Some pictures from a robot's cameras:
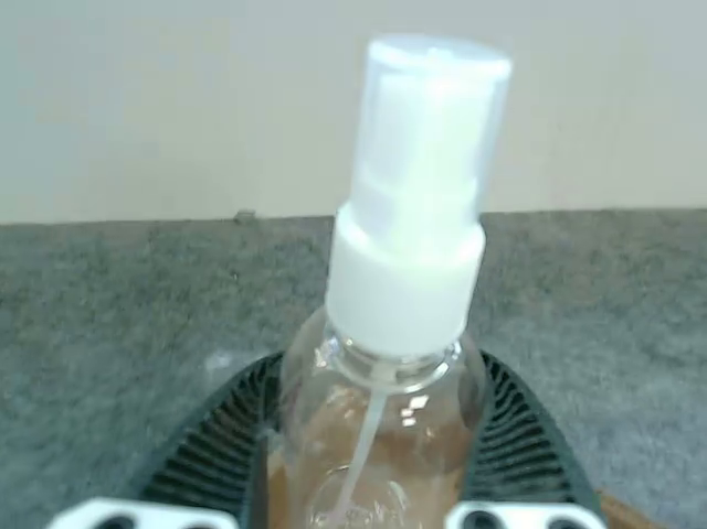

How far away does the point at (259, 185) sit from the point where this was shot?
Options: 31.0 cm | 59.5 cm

31.0 cm

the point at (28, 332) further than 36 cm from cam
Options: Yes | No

No

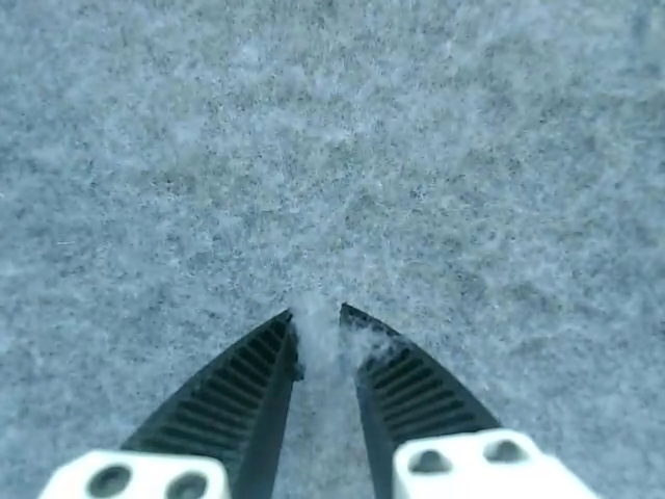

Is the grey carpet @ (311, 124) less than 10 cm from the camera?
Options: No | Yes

No

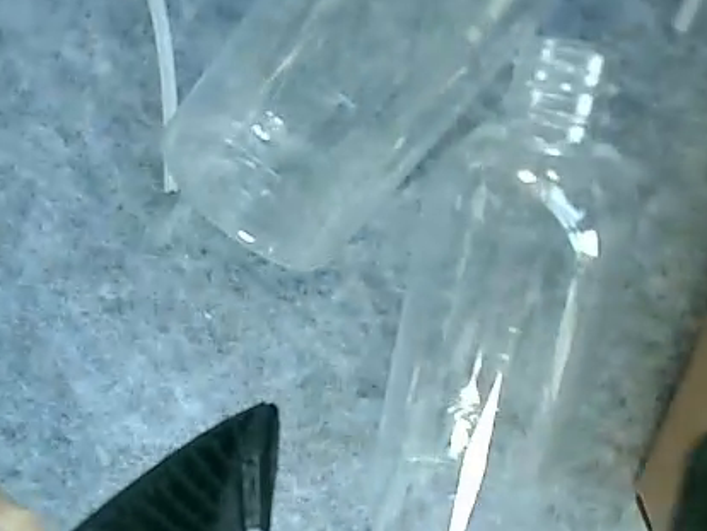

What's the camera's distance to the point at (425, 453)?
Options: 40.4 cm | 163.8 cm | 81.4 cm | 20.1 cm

20.1 cm

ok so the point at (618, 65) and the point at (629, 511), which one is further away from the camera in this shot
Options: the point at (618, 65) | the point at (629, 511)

the point at (629, 511)

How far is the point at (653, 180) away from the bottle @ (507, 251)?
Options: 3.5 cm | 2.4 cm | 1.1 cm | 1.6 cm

3.5 cm

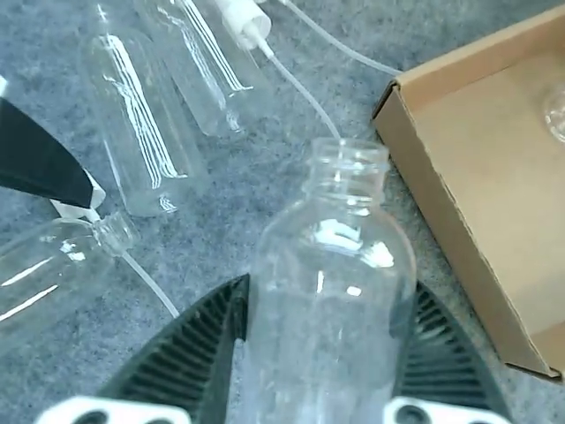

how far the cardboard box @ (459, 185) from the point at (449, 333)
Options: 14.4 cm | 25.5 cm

14.4 cm

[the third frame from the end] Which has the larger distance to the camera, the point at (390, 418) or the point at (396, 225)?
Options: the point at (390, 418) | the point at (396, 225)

the point at (396, 225)

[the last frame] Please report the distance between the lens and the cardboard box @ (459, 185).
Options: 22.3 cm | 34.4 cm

22.3 cm

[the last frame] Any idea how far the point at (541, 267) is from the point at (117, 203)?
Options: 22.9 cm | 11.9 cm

22.9 cm

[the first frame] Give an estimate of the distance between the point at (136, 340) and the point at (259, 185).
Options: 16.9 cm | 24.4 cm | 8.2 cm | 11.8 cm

11.8 cm

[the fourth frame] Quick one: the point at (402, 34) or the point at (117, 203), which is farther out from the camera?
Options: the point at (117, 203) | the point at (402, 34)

the point at (402, 34)

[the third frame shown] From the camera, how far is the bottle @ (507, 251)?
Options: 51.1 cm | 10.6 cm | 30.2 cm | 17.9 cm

17.9 cm

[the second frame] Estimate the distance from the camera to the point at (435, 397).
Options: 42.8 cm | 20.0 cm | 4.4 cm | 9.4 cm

9.4 cm

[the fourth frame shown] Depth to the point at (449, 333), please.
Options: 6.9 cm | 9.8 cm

9.8 cm

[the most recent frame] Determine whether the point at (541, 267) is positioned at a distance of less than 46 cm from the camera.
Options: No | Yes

Yes

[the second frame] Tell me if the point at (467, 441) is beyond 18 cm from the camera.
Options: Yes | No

No

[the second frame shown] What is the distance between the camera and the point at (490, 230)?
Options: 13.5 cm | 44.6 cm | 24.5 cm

13.5 cm

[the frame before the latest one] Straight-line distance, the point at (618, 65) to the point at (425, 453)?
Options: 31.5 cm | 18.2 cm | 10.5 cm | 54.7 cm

10.5 cm

